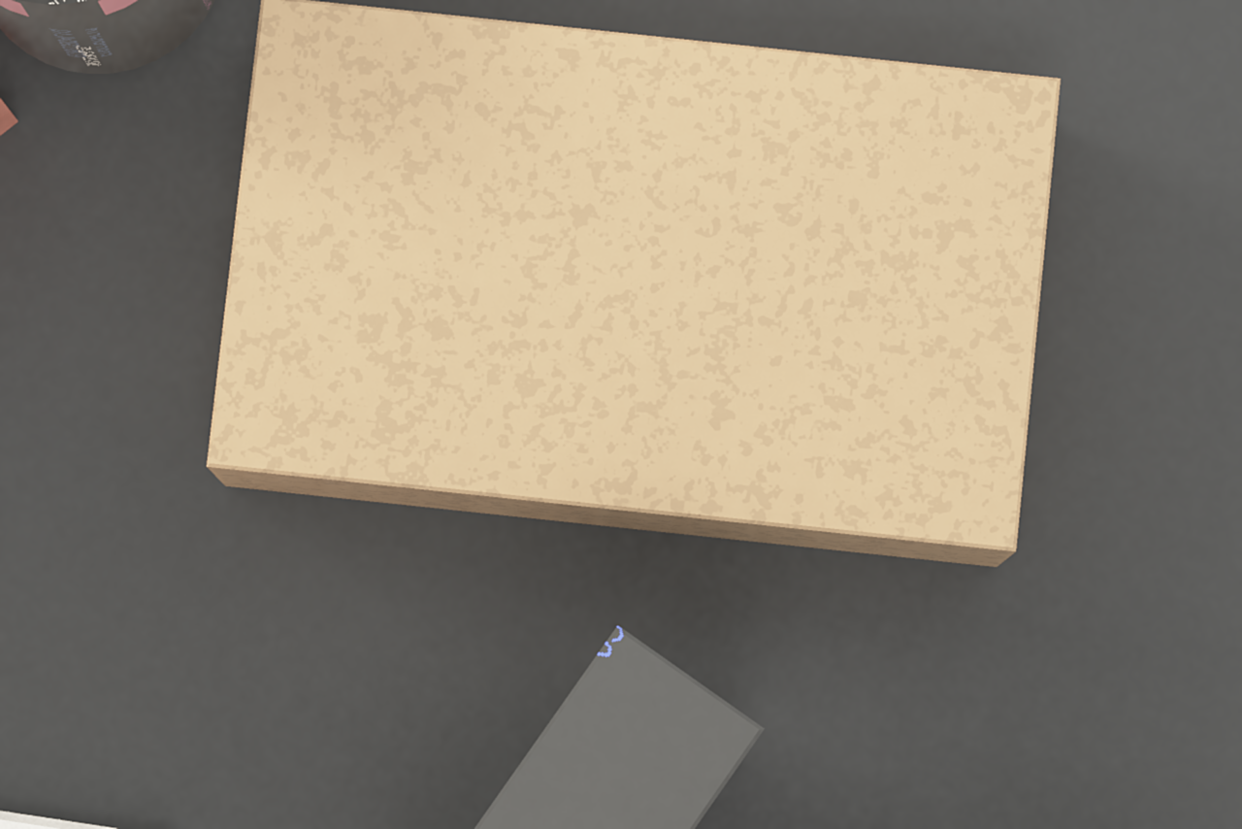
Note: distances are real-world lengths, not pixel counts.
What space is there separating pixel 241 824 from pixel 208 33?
0.195 meters

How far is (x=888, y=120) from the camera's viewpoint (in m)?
0.956

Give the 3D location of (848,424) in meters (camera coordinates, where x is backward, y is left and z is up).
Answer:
(-0.947, -0.053, -0.002)

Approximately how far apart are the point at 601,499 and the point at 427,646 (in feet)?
0.235

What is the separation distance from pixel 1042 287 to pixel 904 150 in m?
0.066

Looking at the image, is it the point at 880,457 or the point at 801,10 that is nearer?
the point at 880,457

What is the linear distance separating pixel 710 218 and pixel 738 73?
0.116 ft

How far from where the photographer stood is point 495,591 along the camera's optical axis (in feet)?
3.252

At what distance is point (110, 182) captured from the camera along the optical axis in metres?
1.002

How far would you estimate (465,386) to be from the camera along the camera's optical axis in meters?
0.948

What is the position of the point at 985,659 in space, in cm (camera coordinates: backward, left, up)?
(-99.0, -8.9, -6.0)

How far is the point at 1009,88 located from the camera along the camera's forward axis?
95.7cm

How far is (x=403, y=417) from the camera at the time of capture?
94.7cm

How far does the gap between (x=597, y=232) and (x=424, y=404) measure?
0.057m

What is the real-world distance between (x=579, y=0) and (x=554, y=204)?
77 mm

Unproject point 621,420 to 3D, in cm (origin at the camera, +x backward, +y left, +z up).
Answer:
(-94.7, 0.0, -0.1)

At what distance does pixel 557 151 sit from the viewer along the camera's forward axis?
37.58 inches

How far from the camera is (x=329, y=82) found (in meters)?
0.956

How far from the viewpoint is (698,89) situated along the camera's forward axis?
3.137ft
